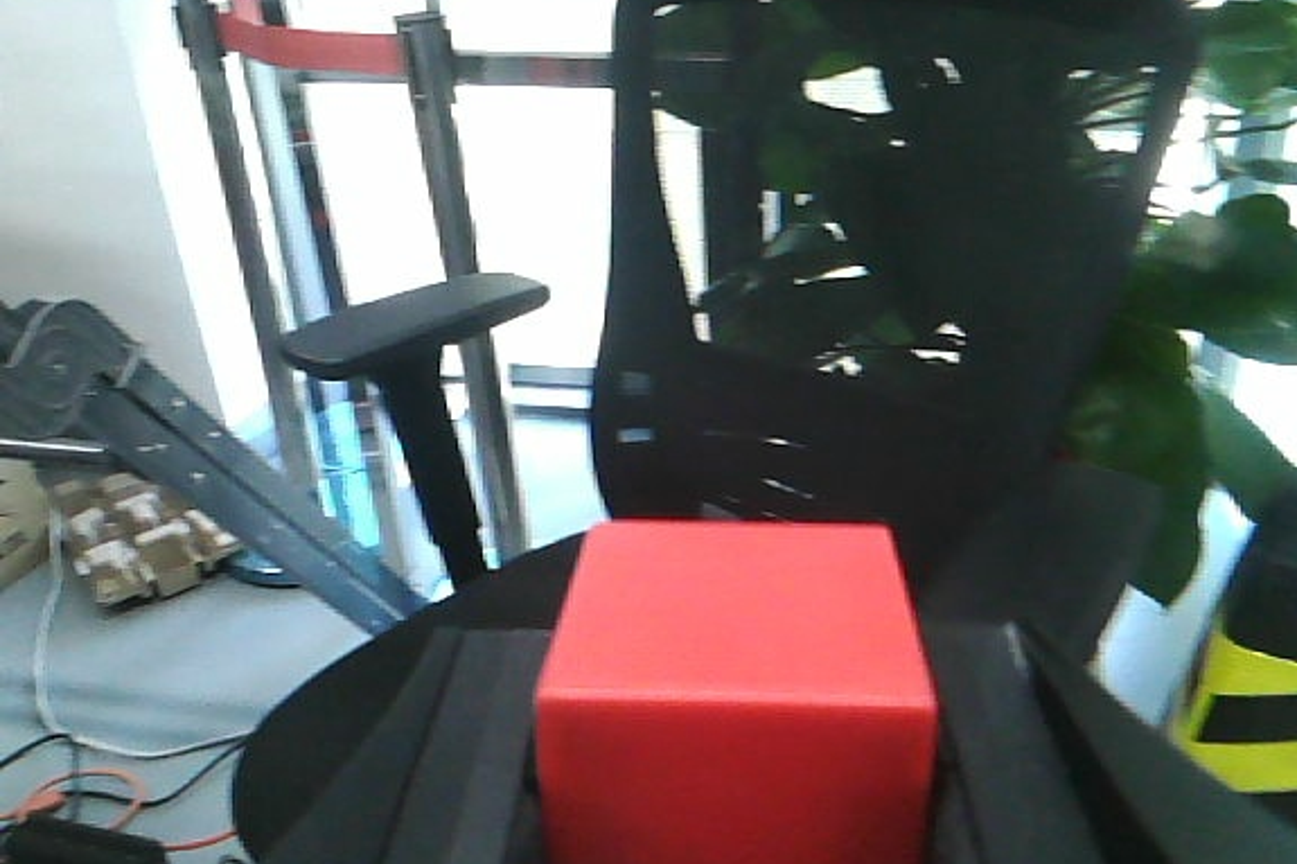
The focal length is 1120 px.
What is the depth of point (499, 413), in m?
1.462
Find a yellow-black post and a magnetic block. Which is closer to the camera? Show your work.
Yellow-black post: pixel (1273, 686), depth ≈ 84.9 cm
Magnetic block: pixel (736, 743), depth ≈ 8.2 cm
Depths: 8.2 < 84.9
Closer to the camera: magnetic block
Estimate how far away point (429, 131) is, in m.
1.274
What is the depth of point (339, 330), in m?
0.825
